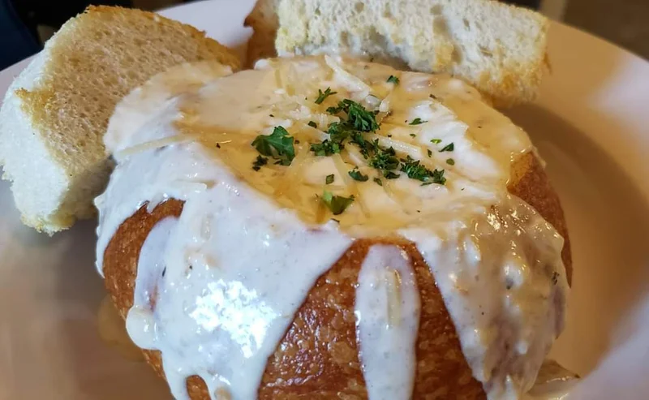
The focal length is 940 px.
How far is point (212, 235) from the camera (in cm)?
26.6
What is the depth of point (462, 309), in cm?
26.1
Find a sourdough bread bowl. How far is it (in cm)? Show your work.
Position in the image: (333, 238)
Opposite edges: (96, 202), (569, 267)
Apparent size = sqrt((569 - 96)**2 + (267 - 202)**2) = 477 px
True size ~ 13.8 cm
Depth = focal length * true size / apparent size = 940 * 13.8 / 477 = 27.2 cm
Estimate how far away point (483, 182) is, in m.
0.282
